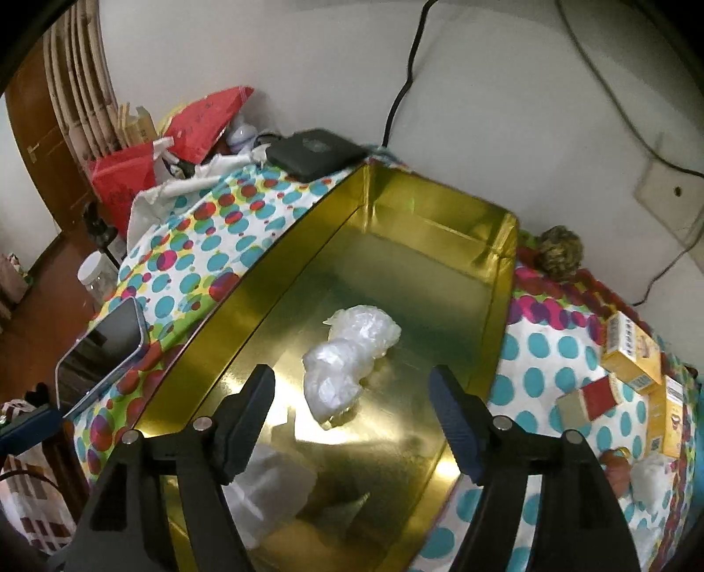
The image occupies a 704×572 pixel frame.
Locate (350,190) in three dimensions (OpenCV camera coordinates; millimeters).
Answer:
(-1, -98, 233)

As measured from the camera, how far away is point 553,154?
0.189m

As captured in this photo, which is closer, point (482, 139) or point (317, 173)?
point (482, 139)

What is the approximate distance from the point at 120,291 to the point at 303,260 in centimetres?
21.7

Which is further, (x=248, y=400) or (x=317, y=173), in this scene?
(x=317, y=173)

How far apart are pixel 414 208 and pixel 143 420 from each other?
276 millimetres

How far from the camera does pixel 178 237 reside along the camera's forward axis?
0.830ft

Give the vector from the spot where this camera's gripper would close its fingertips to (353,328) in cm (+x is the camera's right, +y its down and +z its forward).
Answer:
(0.0, -1.9, 2.5)

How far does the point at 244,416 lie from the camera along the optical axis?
7.8 cm

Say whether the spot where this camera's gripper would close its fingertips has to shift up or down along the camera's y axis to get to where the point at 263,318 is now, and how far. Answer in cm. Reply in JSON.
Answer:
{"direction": "up", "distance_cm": 2.2}

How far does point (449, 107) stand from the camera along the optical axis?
0.759 feet

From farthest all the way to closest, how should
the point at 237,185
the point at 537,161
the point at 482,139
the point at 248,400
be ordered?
the point at 237,185
the point at 482,139
the point at 537,161
the point at 248,400

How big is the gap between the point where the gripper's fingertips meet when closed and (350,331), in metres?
0.031

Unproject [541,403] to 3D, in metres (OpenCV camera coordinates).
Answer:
(0.143, 0.079, 0.156)

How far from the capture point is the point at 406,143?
0.991ft

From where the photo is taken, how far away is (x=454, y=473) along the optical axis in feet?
0.323

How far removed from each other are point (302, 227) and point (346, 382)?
0.385ft

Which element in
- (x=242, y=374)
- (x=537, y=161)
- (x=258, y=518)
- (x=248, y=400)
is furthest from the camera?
(x=537, y=161)

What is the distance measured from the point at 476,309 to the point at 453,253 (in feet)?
0.196

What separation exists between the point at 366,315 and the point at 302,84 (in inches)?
15.14

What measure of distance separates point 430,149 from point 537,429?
0.315 meters

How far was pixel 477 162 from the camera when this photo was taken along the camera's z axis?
0.259m

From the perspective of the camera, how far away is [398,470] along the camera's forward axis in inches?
5.42

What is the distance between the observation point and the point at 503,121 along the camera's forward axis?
203 mm

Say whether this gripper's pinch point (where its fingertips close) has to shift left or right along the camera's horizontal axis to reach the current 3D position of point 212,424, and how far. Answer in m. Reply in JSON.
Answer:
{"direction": "left", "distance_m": 0.044}

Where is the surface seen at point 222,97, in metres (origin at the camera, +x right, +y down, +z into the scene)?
(-0.237, -0.370, 0.352)

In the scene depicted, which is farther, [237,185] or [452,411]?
[237,185]
